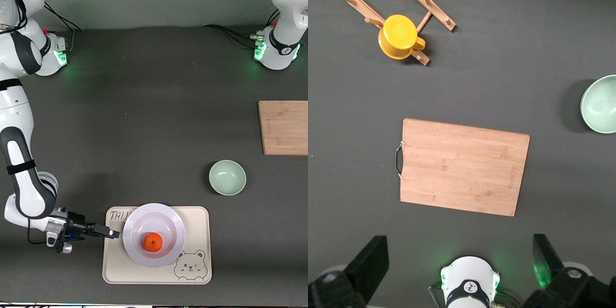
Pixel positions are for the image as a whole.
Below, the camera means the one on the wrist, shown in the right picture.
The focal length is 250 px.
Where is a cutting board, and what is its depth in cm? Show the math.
Position in the image: (462, 167)
Endpoints: (402, 159), (522, 176)
Span in pixels = sqrt((522 - 402)^2 + (176 - 159)^2) = 121 px
Real span: about 32.8 cm
Depth = focal length * real span / span in pixels = 250 * 32.8 / 121 = 67.8 cm
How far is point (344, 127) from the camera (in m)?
0.665
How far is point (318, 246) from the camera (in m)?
0.778
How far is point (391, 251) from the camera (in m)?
0.774
